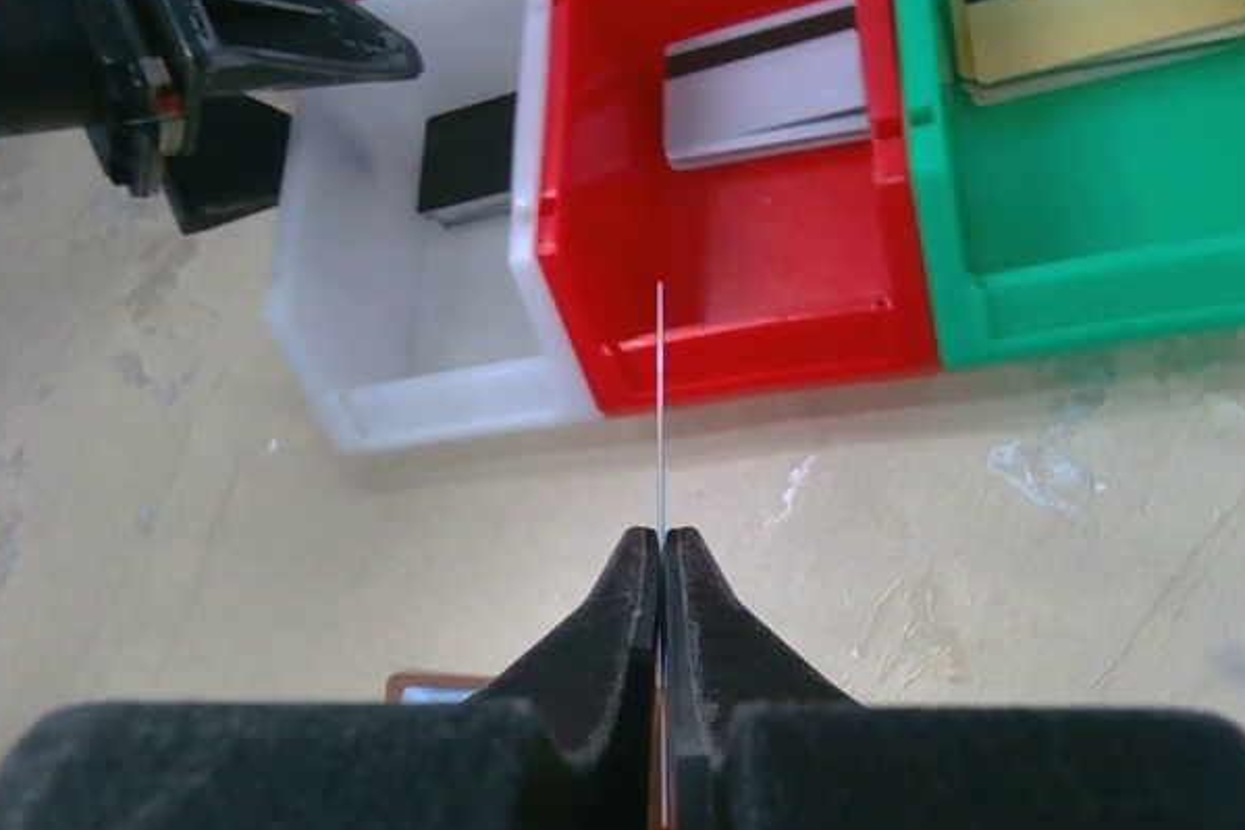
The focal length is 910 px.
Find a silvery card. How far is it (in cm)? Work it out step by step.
Pixel: (767, 96)
Edge pixels: (749, 21), (775, 154)
Apparent size = sqrt((775 - 749)^2 + (154 - 21)^2) = 136 px
True size: about 5.6 cm
Depth = focal length * true size / apparent size = 910 * 5.6 / 136 = 37.5 cm
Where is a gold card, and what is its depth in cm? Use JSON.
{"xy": [1104, 3], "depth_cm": 31.0}
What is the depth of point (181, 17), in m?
0.269
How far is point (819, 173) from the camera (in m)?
0.352
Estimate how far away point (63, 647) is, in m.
0.451
